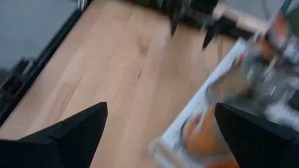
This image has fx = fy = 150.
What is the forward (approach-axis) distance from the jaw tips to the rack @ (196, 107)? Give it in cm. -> 12.9
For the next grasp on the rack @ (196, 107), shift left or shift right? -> right
